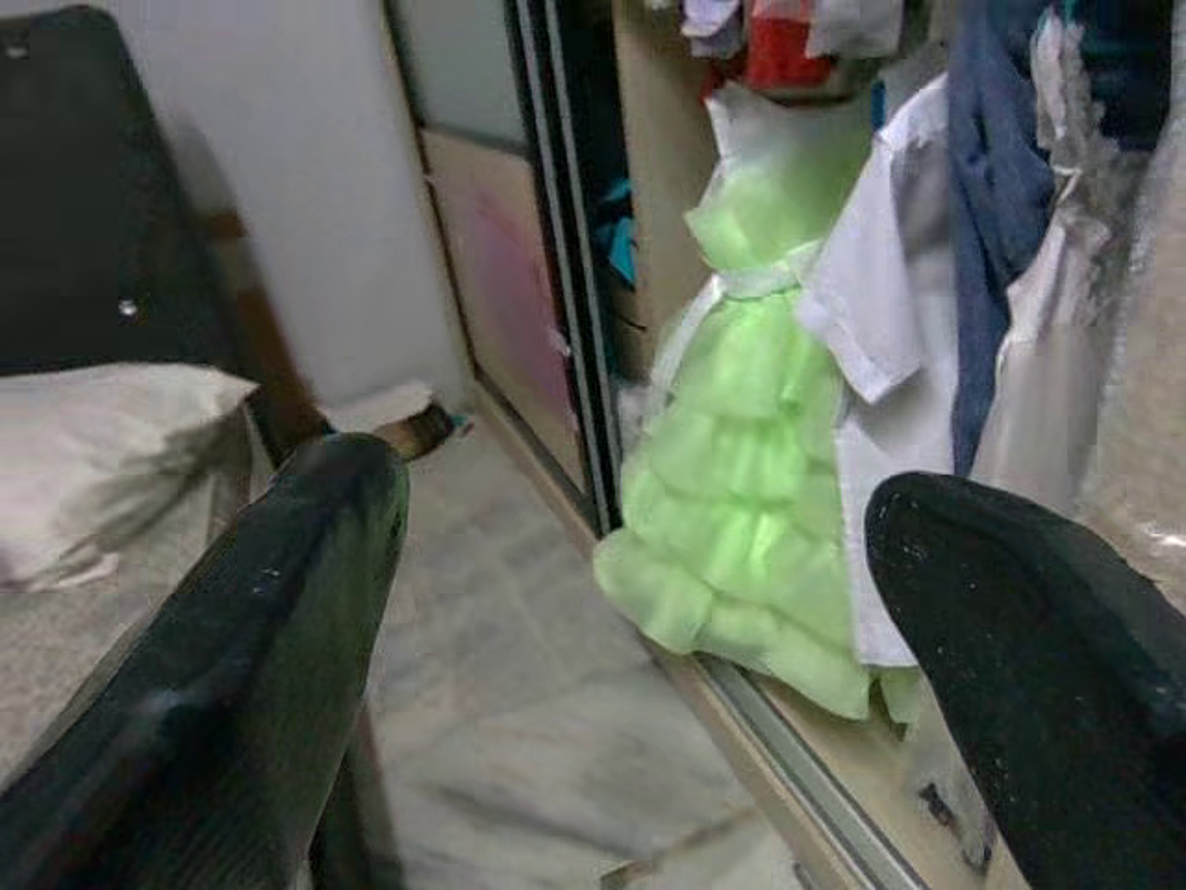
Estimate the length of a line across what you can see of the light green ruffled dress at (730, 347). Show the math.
Real span: about 53.1 cm
Opposite edges: (729, 163), (734, 660)
Apparent span = sqrt((734 - 729)^2 + (660 - 163)^2) = 497 px
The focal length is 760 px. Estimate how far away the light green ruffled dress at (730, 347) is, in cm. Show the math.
Distance = focal length * real span / apparent span = 760 * 53.1 / 497 = 81.2 cm
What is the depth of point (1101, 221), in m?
0.532
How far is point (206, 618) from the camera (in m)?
0.061
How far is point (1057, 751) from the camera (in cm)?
6.8
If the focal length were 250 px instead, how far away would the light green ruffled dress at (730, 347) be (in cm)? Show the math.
Distance = focal length * real span / apparent span = 250 * 53.1 / 497 = 26.7 cm
